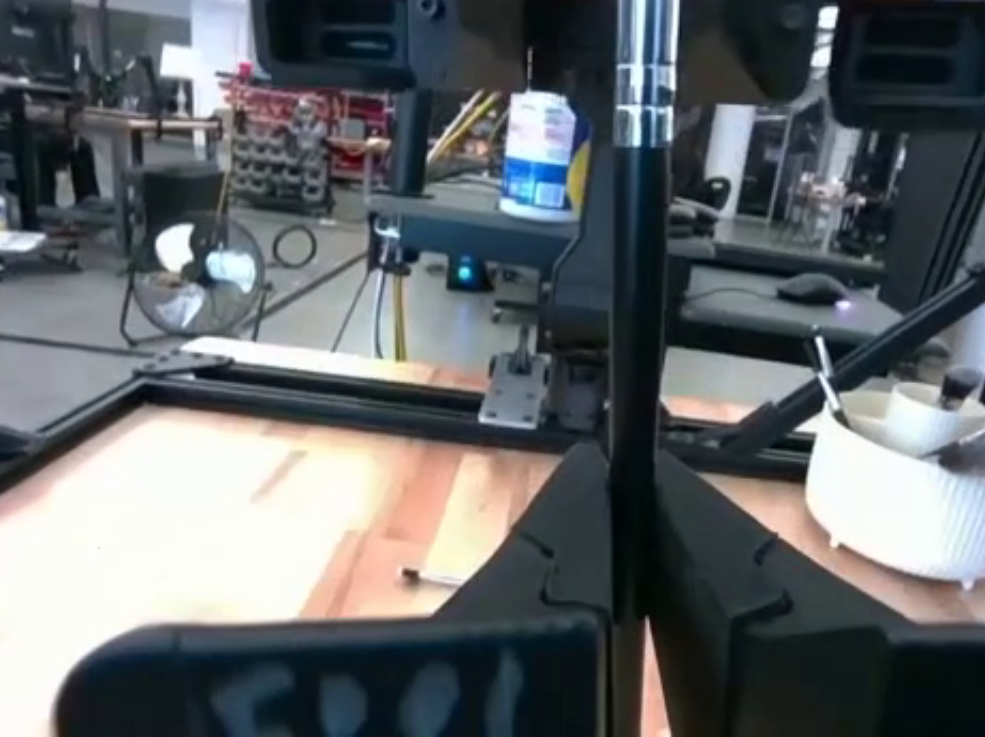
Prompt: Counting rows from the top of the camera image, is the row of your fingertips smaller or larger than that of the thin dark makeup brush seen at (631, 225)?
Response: larger

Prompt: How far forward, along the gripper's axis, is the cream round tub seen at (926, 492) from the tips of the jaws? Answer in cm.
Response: 28.4cm

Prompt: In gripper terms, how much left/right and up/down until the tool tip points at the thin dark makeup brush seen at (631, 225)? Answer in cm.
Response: left 0.2cm, up 4.1cm

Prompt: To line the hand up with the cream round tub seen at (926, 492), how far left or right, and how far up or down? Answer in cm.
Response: right 21.5cm, down 17.2cm

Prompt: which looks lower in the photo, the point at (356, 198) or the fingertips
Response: the fingertips

